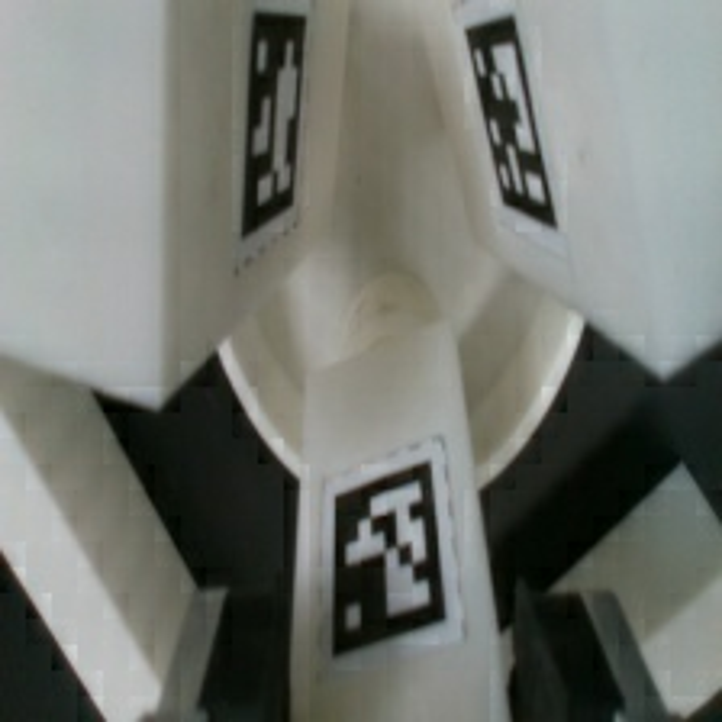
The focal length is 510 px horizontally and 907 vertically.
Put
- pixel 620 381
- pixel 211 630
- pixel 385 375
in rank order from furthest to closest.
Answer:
pixel 620 381 > pixel 385 375 > pixel 211 630

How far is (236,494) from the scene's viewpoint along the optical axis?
17.6cm

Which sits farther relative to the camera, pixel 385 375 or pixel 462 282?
pixel 462 282

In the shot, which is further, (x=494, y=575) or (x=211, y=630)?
(x=494, y=575)

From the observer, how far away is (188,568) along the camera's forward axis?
0.598 feet

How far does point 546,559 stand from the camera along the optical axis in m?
0.177

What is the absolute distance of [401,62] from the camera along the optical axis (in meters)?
0.142

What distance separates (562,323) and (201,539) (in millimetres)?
126

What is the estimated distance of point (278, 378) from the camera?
156mm

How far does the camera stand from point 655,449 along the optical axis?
16.7cm

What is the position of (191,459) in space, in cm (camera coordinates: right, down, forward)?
(-5.9, 2.0, 17.4)

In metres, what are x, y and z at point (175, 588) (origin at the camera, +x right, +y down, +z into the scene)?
(-0.064, 0.044, 0.172)

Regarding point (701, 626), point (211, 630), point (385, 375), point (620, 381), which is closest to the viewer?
point (211, 630)

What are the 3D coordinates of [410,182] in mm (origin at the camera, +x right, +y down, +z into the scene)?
(13, -29, 149)

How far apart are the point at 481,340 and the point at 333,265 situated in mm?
47

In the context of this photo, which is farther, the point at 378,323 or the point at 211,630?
the point at 378,323

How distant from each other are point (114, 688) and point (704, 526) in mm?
178

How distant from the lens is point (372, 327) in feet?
0.471

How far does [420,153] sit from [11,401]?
4.71 inches

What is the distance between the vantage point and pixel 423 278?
15.5 cm

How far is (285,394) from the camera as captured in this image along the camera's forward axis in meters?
0.155

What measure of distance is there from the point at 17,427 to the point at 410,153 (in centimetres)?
11.7
